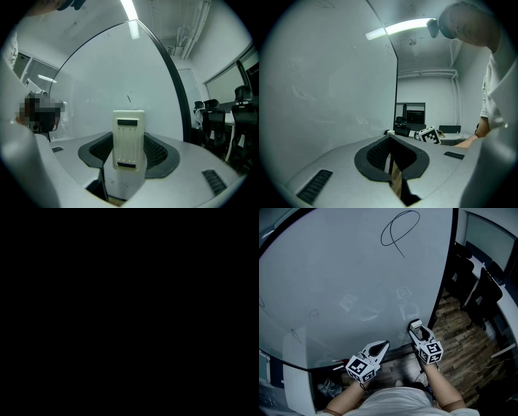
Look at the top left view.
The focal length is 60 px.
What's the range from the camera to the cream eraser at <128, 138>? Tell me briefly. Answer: About 89 mm.
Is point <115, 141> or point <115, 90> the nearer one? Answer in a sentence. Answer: Pretty sure it's point <115, 141>.
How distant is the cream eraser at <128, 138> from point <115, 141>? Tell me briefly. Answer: Roughly 24 mm in a straight line.
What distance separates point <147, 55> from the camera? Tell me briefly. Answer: Looks like 136 mm.
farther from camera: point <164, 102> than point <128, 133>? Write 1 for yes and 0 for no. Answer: 1
